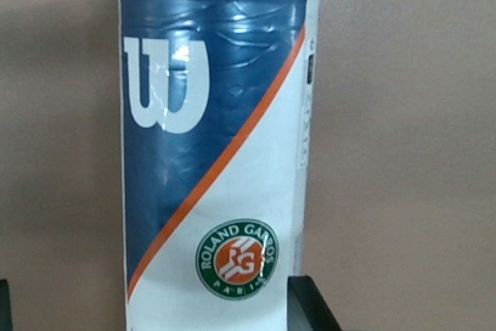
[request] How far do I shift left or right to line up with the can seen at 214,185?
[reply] Approximately 2.2 cm right.
